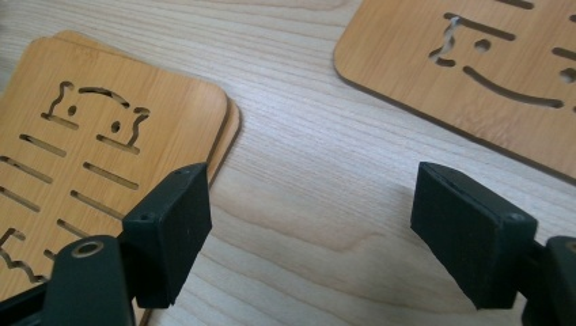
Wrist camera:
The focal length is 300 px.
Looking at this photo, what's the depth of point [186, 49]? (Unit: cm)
15.4 cm
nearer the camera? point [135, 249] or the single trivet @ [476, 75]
point [135, 249]
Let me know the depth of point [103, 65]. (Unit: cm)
15.5 cm
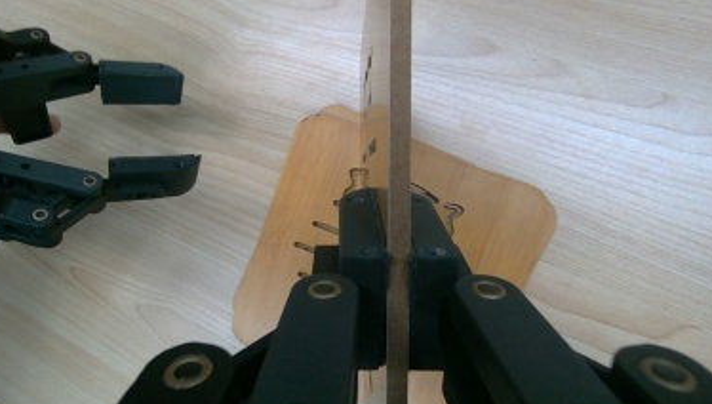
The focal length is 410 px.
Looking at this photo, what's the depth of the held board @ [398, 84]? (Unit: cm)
8.0 cm
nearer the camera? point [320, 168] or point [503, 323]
point [503, 323]
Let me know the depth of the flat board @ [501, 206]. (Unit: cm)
20.6 cm
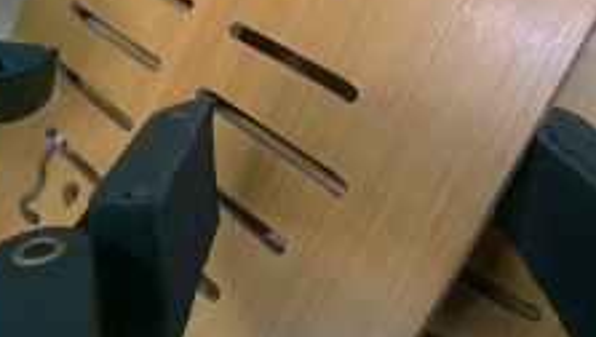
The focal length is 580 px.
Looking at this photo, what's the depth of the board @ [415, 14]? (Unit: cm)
8.9 cm
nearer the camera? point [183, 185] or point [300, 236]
point [183, 185]
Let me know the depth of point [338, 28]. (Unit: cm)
9.6 cm
